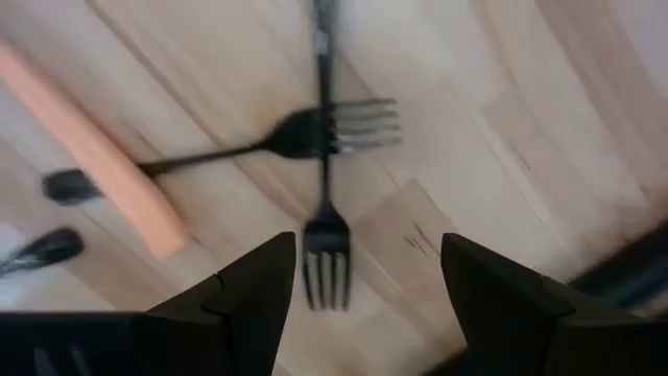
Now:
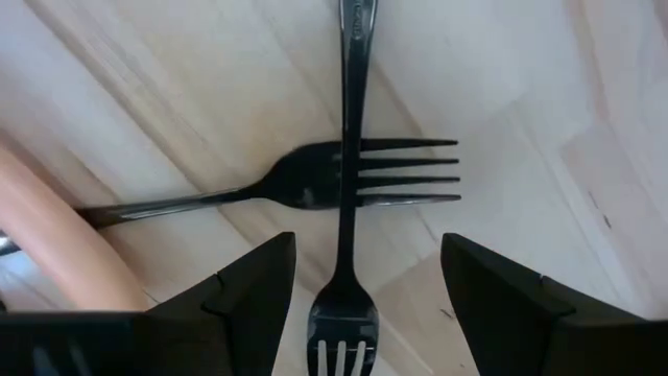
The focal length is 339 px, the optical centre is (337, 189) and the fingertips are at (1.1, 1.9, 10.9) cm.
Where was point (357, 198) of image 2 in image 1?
[331, 148]
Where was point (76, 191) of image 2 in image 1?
[135, 151]
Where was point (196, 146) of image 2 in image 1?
[215, 113]
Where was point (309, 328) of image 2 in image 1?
[302, 251]
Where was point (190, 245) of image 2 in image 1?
[215, 190]
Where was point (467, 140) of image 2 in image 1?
[409, 103]
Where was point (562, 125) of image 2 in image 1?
[481, 91]
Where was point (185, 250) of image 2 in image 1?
[211, 193]
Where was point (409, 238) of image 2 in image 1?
[372, 177]
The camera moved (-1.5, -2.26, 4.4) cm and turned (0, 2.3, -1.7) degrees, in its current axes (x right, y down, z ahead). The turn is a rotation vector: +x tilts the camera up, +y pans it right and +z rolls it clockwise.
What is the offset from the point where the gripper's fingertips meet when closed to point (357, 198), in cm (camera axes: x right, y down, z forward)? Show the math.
In image 1: (331, 148)
Lens distortion: small
With the camera's turn undone = (331, 148) rotated by (0, -2.3, 1.7) degrees = (319, 148)
Disparity in y = 148 - 198 = -50 px
Pixels from centre = 148 - 189 = -41 px
Depth = (focal length * move down - pixels from centre * move ahead) / disparity = (339 * (-2.26) - (-41) * 4.4) / (-50) = (-766.14 - (-180.4)) / (-50) = -585.74 / (-50) = 11.7 cm
Right of the camera = (x - centre x) * depth / focal length = (357 - 337) * 11.7 / 339 = 0.7 cm
Down from the camera = (y - centre y) * depth / focal length = (198 - 189) * 11.7 / 339 = 0.3 cm
From the fingertips = (right, down, depth) - fingertips = (0.7, 0.3, 11.7) - (1.1, 1.9, 10.9) = (-0.4, -1.6, 0.8) cm
Would closing now pinch that exact spot? maybe
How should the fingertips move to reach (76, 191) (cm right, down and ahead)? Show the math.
In image 1: (135, 151)
Lens distortion: small
With the camera's turn undone = (135, 151) rotated by (0, -2.3, 1.7) degrees = (117, 144)
Disparity in y = 144 - 191 = -47 px
Pixels from centre = 144 - 189 = -45 px
Depth = (focal length * move down - pixels from centre * move ahead) / disparity = (339 * (-2.26) - (-45) * 4.4) / (-47) = (-766.14 - (-198)) / (-47) = -568.14 / (-47) = 12.1 cm
Right of the camera ≈ -9.5 cm
Down from the camera ≈ 0.1 cm
From the fingertips = (right, down, depth) - fingertips = (-9.5, 0.1, 12.1) - (1.1, 1.9, 10.9) = (-10.6, -1.8, 1.2) cm
Would closing now pinch that exact spot? no
